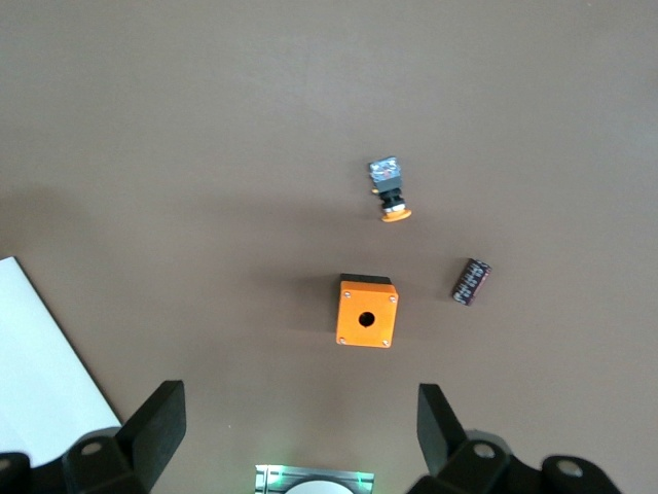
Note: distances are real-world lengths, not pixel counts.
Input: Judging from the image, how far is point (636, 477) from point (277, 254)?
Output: 720 mm
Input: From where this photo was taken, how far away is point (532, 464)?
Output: 667 mm
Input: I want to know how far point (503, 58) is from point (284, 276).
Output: 399 mm
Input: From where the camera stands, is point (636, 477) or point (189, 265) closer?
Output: point (189, 265)
